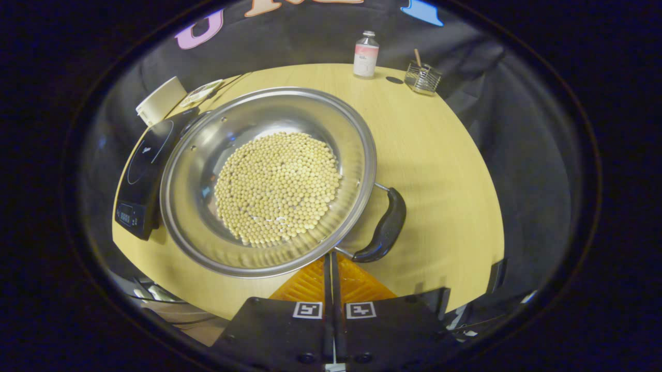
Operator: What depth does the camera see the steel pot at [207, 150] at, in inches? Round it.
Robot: 8in or so.
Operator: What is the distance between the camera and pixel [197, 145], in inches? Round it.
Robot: Estimated at 8in.
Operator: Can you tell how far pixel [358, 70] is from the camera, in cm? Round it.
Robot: Roughly 34cm from the viewpoint.
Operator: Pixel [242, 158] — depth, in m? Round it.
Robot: 0.23m from the camera.
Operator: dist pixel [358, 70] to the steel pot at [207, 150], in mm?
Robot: Around 428mm, point to point.
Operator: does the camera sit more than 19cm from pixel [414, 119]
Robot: Yes
